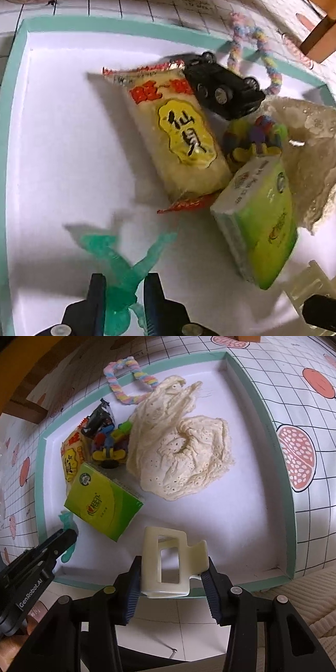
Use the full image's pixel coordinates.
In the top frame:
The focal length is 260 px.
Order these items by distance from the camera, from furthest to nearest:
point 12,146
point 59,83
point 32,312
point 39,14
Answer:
1. point 39,14
2. point 59,83
3. point 12,146
4. point 32,312

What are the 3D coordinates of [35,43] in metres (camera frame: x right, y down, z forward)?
(-0.086, -0.092, 0.151)

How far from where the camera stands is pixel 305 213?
0.159 meters

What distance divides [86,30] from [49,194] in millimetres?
116

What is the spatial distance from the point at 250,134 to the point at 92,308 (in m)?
0.124

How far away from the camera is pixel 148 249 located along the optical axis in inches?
5.42

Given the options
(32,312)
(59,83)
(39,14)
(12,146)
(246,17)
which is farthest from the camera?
(246,17)

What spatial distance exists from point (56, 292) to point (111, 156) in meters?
0.081

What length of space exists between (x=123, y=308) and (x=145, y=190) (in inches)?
2.61

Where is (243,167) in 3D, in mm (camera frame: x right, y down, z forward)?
(41, -1, 140)

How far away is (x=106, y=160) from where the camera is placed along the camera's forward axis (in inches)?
5.76

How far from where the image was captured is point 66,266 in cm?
11.9

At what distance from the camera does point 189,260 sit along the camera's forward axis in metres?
0.145

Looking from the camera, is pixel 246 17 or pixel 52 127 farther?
pixel 246 17

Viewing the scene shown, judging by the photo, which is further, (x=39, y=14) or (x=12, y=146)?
(x=39, y=14)

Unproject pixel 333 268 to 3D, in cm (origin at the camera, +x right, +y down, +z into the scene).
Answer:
(15.7, 8.1, 19.4)

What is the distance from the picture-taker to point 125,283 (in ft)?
0.377

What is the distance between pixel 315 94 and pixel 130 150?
0.744 feet

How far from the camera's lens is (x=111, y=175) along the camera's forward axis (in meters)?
0.145

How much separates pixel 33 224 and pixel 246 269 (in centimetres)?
11.9

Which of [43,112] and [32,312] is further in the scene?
[43,112]

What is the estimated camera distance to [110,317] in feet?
0.343

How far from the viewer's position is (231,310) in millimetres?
144
